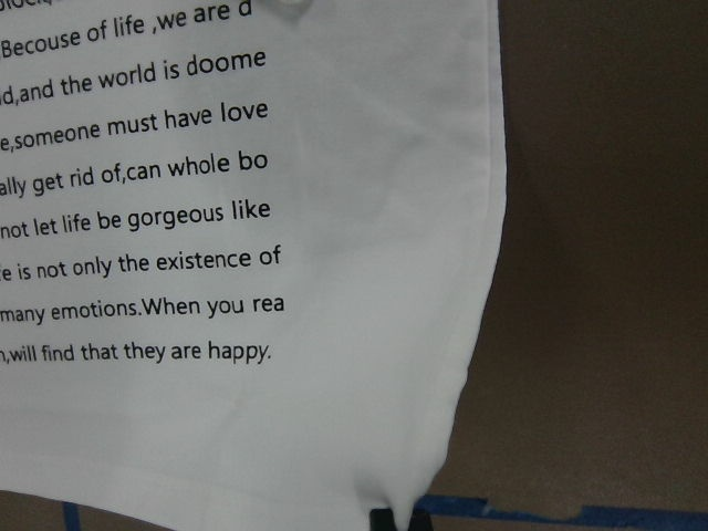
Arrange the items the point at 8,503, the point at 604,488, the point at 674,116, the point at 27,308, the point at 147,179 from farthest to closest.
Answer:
the point at 8,503
the point at 27,308
the point at 147,179
the point at 604,488
the point at 674,116

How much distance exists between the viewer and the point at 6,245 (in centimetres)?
27.3

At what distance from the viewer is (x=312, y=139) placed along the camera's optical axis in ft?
0.76

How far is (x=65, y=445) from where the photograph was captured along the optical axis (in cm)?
28.1

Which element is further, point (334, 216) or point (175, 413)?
point (175, 413)

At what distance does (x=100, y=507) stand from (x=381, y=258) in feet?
0.69

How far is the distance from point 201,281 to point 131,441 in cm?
9.9

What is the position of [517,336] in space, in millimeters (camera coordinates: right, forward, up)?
(71, 225, -32)

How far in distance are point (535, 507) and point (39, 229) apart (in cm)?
28.1

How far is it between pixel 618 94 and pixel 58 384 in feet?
1.01

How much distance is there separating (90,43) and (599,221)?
0.25m

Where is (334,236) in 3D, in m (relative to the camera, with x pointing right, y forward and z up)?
(-0.009, 0.234, 0.013)

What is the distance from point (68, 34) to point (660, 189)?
0.920 ft

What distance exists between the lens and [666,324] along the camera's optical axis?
0.21 meters

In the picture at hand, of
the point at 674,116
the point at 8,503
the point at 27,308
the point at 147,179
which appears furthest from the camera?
the point at 8,503

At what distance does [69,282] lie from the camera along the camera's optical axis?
0.875ft

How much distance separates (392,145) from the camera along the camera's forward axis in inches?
8.82

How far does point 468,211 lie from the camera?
220 millimetres

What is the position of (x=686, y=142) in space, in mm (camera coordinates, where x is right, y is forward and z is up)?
(131, 201, 48)

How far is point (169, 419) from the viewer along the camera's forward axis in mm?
264

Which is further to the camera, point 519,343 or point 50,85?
point 50,85

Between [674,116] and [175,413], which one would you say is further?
[175,413]

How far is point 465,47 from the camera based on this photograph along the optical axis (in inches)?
8.39
